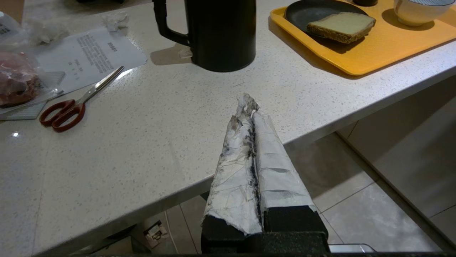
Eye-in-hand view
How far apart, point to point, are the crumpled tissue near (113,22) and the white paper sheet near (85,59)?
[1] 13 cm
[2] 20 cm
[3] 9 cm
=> [1] 13 cm
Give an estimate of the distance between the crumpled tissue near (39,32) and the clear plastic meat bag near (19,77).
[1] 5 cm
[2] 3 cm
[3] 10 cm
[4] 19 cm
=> [4] 19 cm
